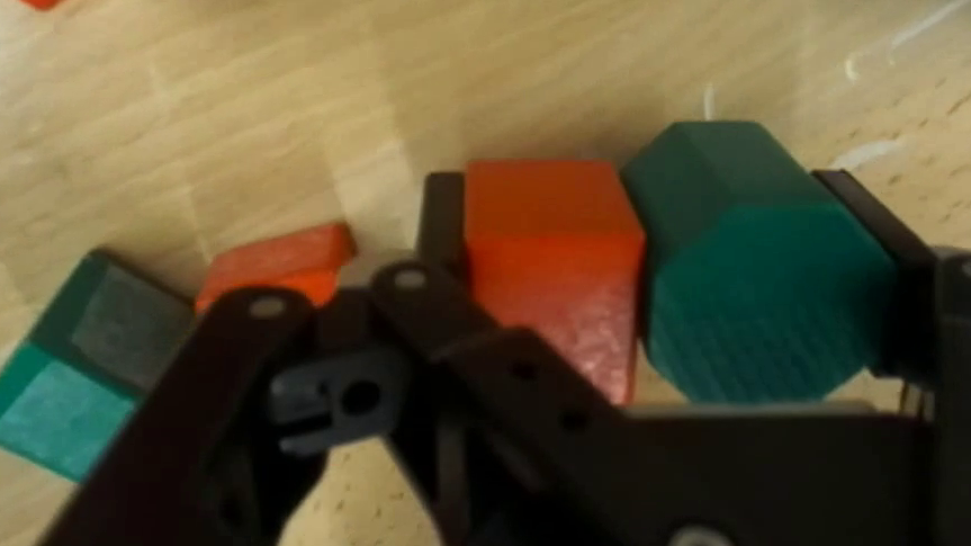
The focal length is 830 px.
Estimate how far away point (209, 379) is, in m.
0.096
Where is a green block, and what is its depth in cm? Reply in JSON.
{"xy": [84, 366], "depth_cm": 14.0}
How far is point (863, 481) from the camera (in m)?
0.084
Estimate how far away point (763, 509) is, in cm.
8.0
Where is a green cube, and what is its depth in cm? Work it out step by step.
Position in the image: (770, 276)
Opposite edges: (645, 275), (877, 243)
Size in the image = √((877 − 645)² + (275 − 243)²) = 234 px
Actual size ≈ 3.7 cm
Depth = focal length × actual size ÷ size in the image = 830 × 3.7 ÷ 234 = 13.1 cm
